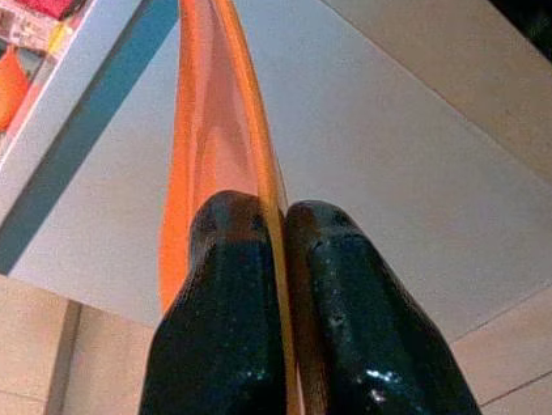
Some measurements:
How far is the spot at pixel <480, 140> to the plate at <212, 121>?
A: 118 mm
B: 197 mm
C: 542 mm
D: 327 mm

C

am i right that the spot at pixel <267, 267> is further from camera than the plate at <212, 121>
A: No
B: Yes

A

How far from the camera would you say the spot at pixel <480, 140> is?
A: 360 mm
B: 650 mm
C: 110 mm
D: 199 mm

B

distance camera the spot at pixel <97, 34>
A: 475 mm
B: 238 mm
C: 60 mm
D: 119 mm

A

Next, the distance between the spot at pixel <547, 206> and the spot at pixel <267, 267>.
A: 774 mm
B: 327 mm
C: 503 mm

A

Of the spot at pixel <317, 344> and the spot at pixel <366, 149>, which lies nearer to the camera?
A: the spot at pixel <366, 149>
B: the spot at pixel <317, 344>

B

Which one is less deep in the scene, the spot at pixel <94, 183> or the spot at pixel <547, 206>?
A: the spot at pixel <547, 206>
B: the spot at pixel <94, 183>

B

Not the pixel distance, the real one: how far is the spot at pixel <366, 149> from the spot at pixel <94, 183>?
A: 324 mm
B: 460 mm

A

